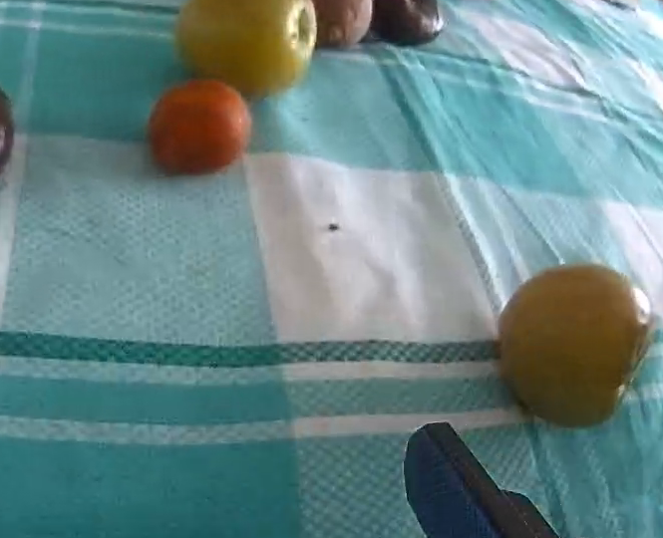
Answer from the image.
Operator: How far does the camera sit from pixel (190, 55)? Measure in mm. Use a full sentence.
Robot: The range from the camera to pixel (190, 55) is 207 mm.
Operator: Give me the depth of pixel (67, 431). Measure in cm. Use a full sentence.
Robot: The camera is separated from pixel (67, 431) by 12.9 cm.
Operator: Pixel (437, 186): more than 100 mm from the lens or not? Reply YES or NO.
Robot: YES
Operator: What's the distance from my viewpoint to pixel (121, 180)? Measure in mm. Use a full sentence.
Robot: The distance between the lens and pixel (121, 180) is 181 mm.
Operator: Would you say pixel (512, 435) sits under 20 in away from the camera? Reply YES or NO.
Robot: YES
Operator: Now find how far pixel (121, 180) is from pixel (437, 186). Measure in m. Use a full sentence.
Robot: The actual distance between pixel (437, 186) and pixel (121, 180) is close to 0.119 m.
